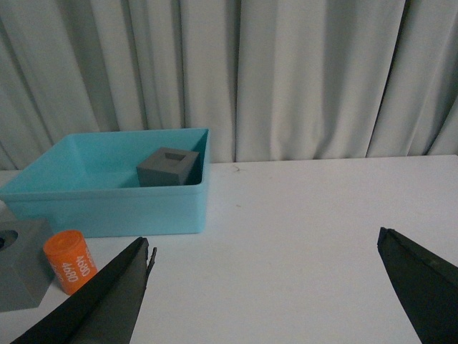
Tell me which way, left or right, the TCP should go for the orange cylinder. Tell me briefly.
I'd say left.
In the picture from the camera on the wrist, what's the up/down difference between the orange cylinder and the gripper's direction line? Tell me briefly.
The orange cylinder is 7.4 in down.
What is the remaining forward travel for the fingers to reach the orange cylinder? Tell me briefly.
7.1 in in the pointing direction.
